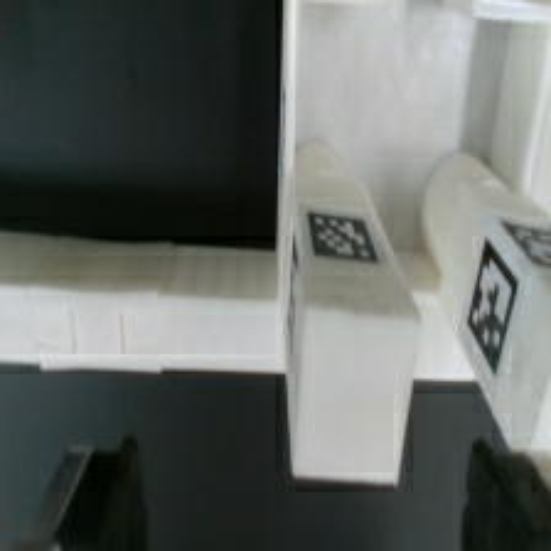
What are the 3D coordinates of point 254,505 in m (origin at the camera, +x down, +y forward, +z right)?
(0.076, 0.223, -0.014)

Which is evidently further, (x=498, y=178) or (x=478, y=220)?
(x=498, y=178)

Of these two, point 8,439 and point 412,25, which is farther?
point 8,439

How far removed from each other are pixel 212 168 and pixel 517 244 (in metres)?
0.121

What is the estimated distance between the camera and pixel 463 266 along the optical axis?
155 mm

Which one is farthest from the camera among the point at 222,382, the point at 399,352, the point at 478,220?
the point at 222,382

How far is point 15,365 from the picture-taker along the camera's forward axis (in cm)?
19.3

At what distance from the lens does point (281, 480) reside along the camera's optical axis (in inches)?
8.65

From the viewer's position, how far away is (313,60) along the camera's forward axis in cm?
16.7

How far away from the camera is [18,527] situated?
0.214 m

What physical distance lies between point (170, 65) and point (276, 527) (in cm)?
15.4

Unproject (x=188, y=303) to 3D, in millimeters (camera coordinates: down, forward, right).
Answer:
(8, 159, -37)

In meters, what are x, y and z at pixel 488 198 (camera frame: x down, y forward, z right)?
(-0.016, 0.152, 0.081)

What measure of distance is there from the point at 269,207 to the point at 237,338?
40mm

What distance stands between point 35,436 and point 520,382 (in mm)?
220

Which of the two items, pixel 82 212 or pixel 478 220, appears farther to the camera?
pixel 82 212

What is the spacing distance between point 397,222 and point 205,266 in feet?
0.298

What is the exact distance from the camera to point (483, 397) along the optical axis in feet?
0.696

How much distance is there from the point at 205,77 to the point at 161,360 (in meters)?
0.070

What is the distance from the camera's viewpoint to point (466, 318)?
0.499 ft

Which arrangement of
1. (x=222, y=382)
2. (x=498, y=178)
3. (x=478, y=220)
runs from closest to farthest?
(x=478, y=220), (x=498, y=178), (x=222, y=382)

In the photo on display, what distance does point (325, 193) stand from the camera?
0.142 m

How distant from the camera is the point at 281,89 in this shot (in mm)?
159
